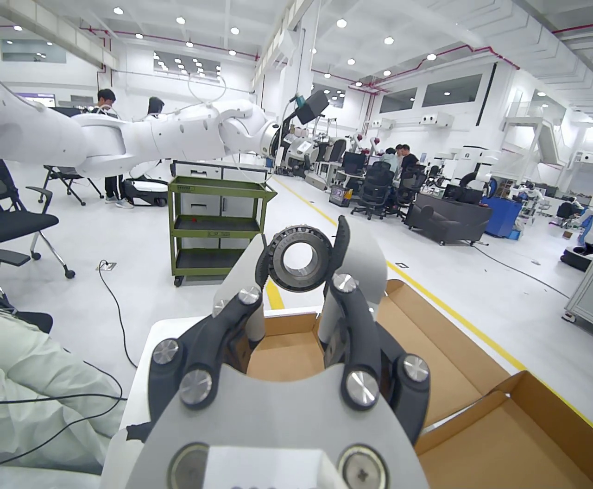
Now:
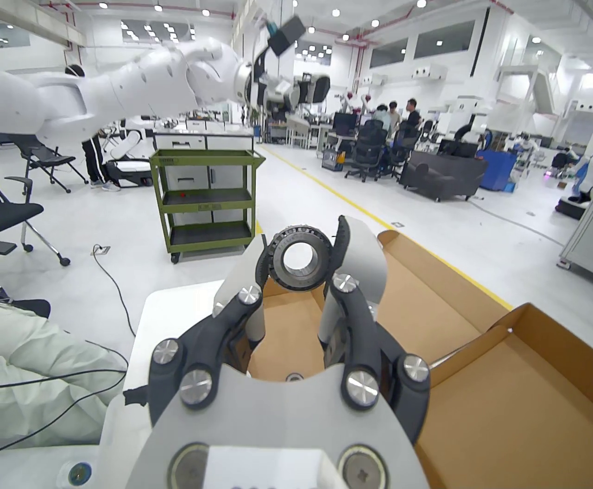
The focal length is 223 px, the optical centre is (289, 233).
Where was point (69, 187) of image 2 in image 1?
[84, 200]
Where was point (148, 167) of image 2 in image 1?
[163, 189]
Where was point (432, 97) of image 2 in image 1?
[439, 143]
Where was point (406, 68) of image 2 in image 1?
[414, 115]
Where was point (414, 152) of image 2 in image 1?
[419, 194]
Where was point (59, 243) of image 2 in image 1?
[66, 255]
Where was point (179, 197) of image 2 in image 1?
[191, 222]
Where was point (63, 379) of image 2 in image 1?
[58, 399]
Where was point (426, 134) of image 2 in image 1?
[432, 179]
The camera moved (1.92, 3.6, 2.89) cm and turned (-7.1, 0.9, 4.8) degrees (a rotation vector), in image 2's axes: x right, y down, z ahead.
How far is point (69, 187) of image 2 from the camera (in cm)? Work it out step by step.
Match in image 1: (84, 200)
Lens distortion: too large to triangulate
Depth: about 284.4 cm
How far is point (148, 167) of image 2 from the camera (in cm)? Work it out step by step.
Match in image 1: (163, 189)
Lens distortion: small
Without the rotation = (163, 189) rotated by (7.1, -0.9, -4.8) degrees = (150, 170)
Parallax in y = 170 - 167 = 3 px, too small to triangulate
Depth: about 301.9 cm
